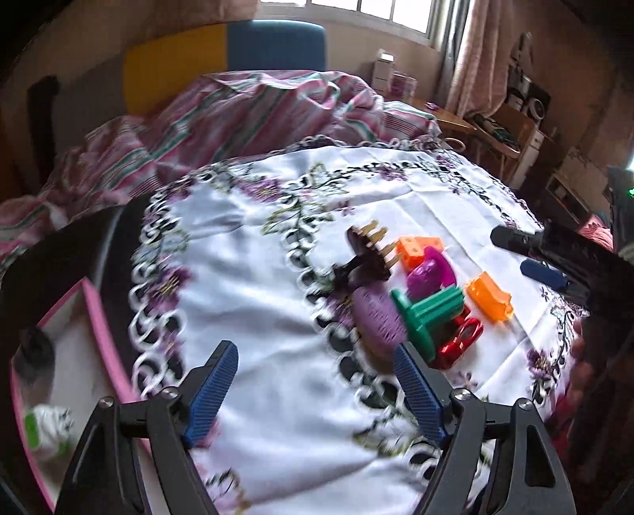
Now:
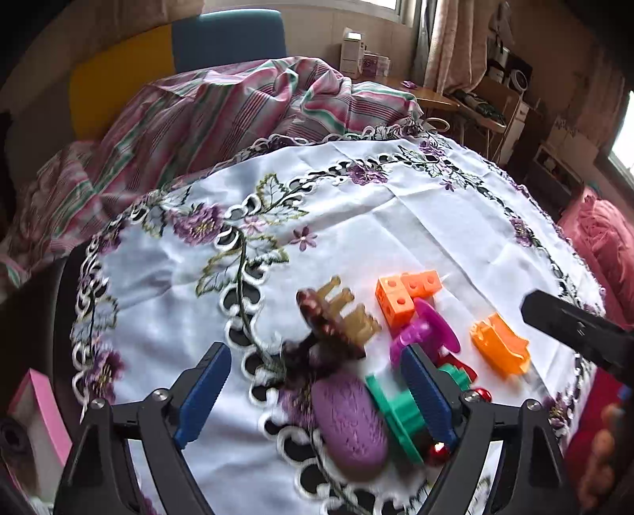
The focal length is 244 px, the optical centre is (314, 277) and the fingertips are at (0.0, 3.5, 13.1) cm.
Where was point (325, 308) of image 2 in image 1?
[368, 236]
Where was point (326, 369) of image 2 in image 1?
[362, 286]
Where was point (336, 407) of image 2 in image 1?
[371, 304]
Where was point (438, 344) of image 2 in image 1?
[441, 279]
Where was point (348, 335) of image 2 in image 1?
[383, 257]
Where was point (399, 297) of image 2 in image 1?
[414, 247]
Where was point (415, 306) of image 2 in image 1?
[425, 254]
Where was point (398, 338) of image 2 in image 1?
[412, 272]
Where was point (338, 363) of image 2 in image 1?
[370, 282]
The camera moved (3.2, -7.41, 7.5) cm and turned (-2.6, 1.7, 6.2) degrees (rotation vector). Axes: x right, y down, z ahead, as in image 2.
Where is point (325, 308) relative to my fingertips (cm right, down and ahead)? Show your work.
Match in image 1: (368, 236)
Lens distortion: small
Corrected for the turn = (368, 236) rotated by (2.6, -1.7, -6.2) degrees = (356, 220)
Shift in y = 220 - 308 = -88 px
Pixels from centre = 220 - 277 = -57 px
Depth = (focal length * move down - pixels from centre * move ahead) / shift = (244 * (-7.41) - (-57) * 7.5) / (-88) = (-1808.04 - (-427.5)) / (-88) = -1380.54 / (-88) = 15.7 cm
Right of the camera = (x - centre x) * depth / focal length = (325 - 314) * 15.7 / 244 = 0.7 cm
Down from the camera = (y - centre y) * depth / focal length = (308 - 277) * 15.7 / 244 = 2.0 cm
Offset = (right, down, depth) - fingertips = (0.7, 2.0, 15.7) - (0.0, 3.5, 13.1) = (0.7, -1.5, 2.6) cm
Between the fingers? no
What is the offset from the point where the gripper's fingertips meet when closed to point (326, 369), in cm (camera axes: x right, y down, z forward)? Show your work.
Match in image 1: (362, 286)
Lens distortion: small
Corrected for the turn = (362, 286) rotated by (2.6, -1.7, -6.2) degrees = (355, 270)
Shift in y = 270 - 369 = -99 px
Pixels from centre = 270 - 277 = -7 px
Depth = (focal length * move down - pixels from centre * move ahead) / shift = (244 * (-7.41) - (-7) * 7.5) / (-99) = (-1808.04 - (-52.5)) / (-99) = -1755.54 / (-99) = 17.7 cm
Right of the camera: about 0.9 cm
Down from the camera: about 7.1 cm
Offset = (right, down, depth) - fingertips = (0.9, 7.1, 17.7) - (0.0, 3.5, 13.1) = (0.9, 3.6, 4.6) cm
Between the fingers? no
